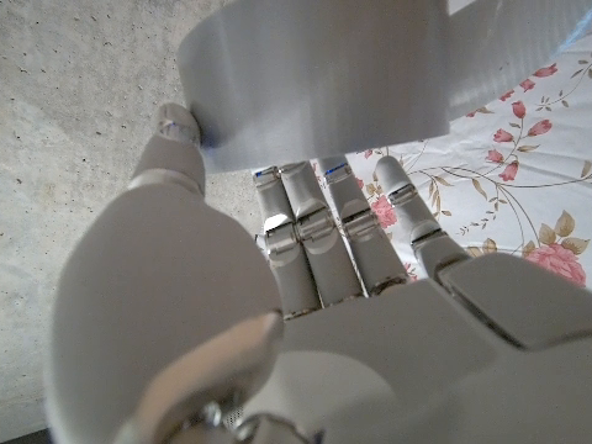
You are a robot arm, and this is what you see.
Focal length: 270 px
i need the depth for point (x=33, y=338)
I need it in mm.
761 millimeters
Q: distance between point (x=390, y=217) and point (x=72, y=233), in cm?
79.5 centimeters
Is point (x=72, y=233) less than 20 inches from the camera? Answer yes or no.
No
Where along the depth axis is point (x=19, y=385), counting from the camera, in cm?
79.0 centimeters
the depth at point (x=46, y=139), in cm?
59.9 centimeters
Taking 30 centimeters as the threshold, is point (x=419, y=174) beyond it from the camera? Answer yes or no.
Yes
